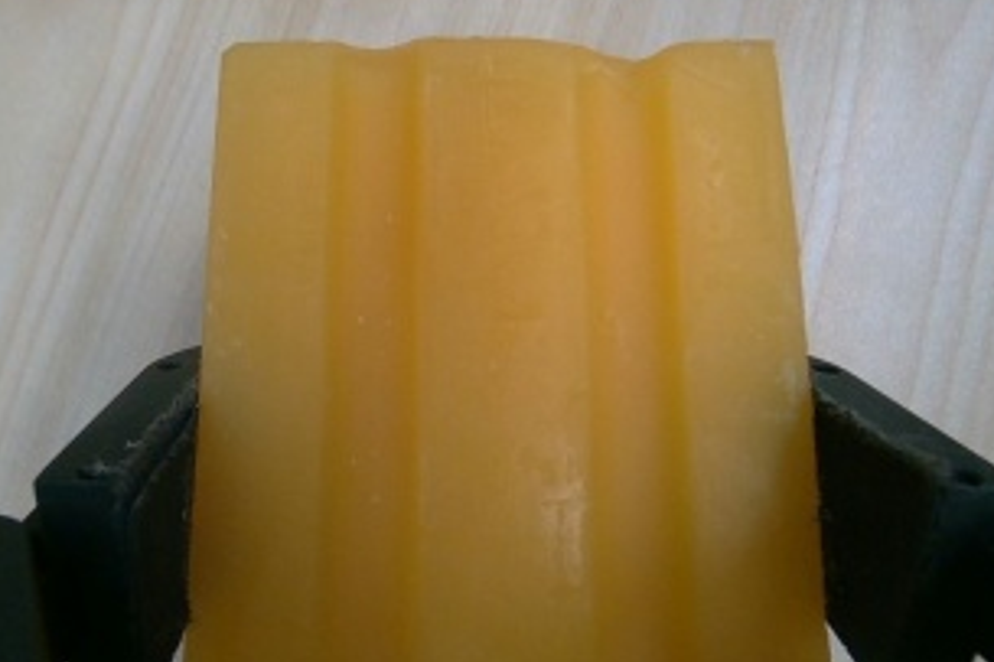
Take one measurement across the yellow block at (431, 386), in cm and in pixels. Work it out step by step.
Actual size ≈ 6.8 cm
Edge pixels: (200, 386), (809, 386)
Apparent size = 809 − 200 = 609 px
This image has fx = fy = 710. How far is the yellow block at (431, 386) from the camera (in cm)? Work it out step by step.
Depth = focal length × actual size ÷ apparent size = 710 × 6.8 ÷ 609 = 7.9 cm
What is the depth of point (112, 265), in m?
0.139
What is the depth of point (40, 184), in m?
0.143
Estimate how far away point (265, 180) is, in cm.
8.3
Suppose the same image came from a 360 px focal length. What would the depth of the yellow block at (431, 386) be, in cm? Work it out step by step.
Depth = focal length × actual size ÷ apparent size = 360 × 6.8 ÷ 609 = 4.0 cm
